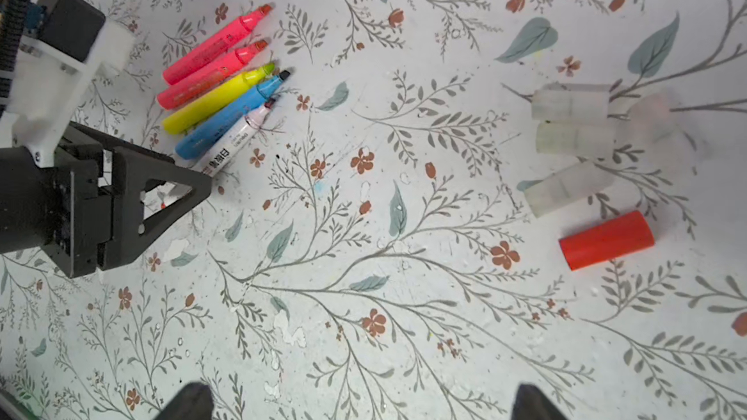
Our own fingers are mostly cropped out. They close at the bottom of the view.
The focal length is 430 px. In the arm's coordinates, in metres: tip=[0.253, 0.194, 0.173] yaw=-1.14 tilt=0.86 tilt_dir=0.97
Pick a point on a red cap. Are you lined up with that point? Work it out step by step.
Red cap: at (619, 237)
Spot straight below the gripper: (509, 330)
Error right in the picture: about 0.056 m
Error up in the picture: about 0.043 m
Picture right, in the arm's axes = (cos(yaw), sin(yaw)) = (cos(-1.14), sin(-1.14)) = (0.418, -0.909)
Picture up, in the arm's axes = (-sin(yaw), cos(yaw)) = (0.909, 0.418)
Move = error right * picture right + error up * picture up = 0.056 * (0.418, -0.909) + 0.043 * (0.909, 0.418) = (0.062, -0.033) m
Target = tip + move = (0.253, 0.194) + (0.062, -0.033) = (0.315, 0.161) m
Length of the move = sqrt(0.062^2 + (-0.033)^2) = 0.070 m
Lined up (within 0.02 m)? 0.070 >= 0.02, so no
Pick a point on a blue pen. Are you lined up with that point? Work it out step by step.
Blue pen: at (214, 128)
Spot straight below the gripper: (509, 330)
Error right in the picture: about -0.212 m
Error up in the picture: about 0.135 m
Picture right, in the arm's axes = (cos(yaw), sin(yaw)) = (cos(-1.14), sin(-1.14)) = (0.418, -0.909)
Picture up, in the arm's axes = (-sin(yaw), cos(yaw)) = (0.909, 0.418)
Move = error right * picture right + error up * picture up = -0.212 * (0.418, -0.909) + 0.135 * (0.909, 0.418) = (0.034, 0.249) m
Target = tip + move = (0.253, 0.194) + (0.034, 0.249) = (0.287, 0.443) m
Length of the move = sqrt(0.034^2 + 0.249^2) = 0.251 m
Lined up (within 0.02 m)? 0.251 >= 0.02, so no
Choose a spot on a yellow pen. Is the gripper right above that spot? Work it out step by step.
Yellow pen: at (235, 85)
Spot straight below the gripper: (509, 330)
Error right in the picture: about -0.190 m
Error up in the picture: about 0.164 m
Picture right, in the arm's axes = (cos(yaw), sin(yaw)) = (cos(-1.14), sin(-1.14)) = (0.418, -0.909)
Picture up, in the arm's axes = (-sin(yaw), cos(yaw)) = (0.909, 0.418)
Move = error right * picture right + error up * picture up = -0.190 * (0.418, -0.909) + 0.164 * (0.909, 0.418) = (0.070, 0.241) m
Target = tip + move = (0.253, 0.194) + (0.070, 0.241) = (0.323, 0.435) m
Length of the move = sqrt(0.070^2 + 0.241^2) = 0.251 m
Lined up (within 0.02 m)? 0.251 >= 0.02, so no
